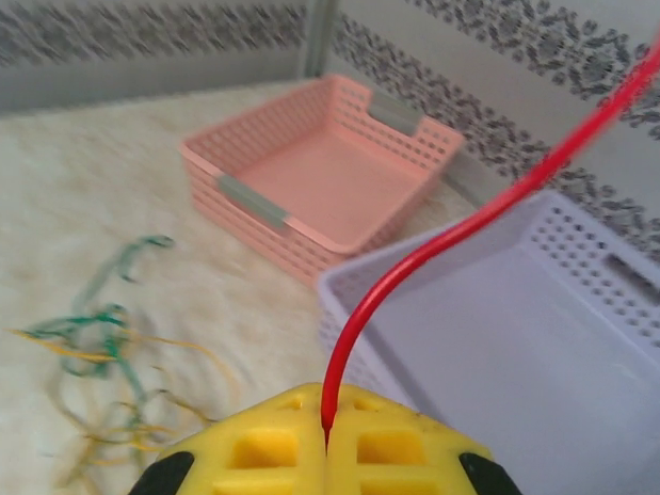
Pixel x=484, y=382 or pixel x=48, y=158: which one is nearer the camera? Tell me briefly.
Should be pixel x=484, y=382.

Pixel x=335, y=258 or pixel x=330, y=112: which one is nearer the camera? Tell me briefly.
Should be pixel x=335, y=258.

Pixel x=365, y=124 or pixel x=648, y=170: which one is nearer the camera? Tell me briefly.
Should be pixel x=648, y=170.

What's the depth to pixel x=26, y=322? Use meters. Tell me briefly.
Around 0.335 metres.

Straight-line distance, pixel x=330, y=112 to pixel x=26, y=322? Use meters. Tell me briefly.
About 0.451 metres, straight-line.

What distance is there between pixel x=335, y=258 and pixel x=365, y=124? Use meters. Tell me briefly.
Looks like 0.308 metres.

Please determine how far apart pixel x=484, y=382 and pixel x=48, y=158 are. Use meters. Tell me briefly.
Roughly 0.525 metres.

